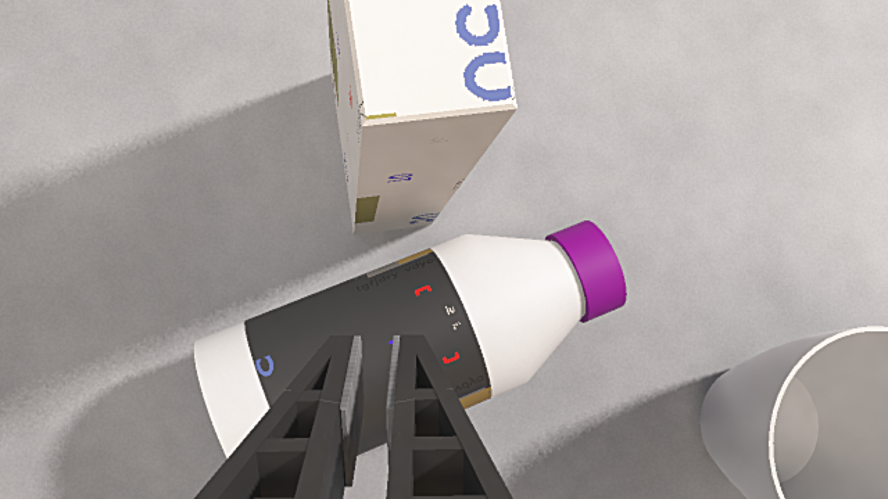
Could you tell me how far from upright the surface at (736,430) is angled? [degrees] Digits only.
8
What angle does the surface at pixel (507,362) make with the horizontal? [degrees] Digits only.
38
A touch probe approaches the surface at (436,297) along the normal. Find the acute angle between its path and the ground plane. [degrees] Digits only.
67
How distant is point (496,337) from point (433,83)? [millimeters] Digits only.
103
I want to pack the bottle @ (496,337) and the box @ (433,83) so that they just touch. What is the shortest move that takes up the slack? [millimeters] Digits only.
9
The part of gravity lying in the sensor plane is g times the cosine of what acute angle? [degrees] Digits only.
80
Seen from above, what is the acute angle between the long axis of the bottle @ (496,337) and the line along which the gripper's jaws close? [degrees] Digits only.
22
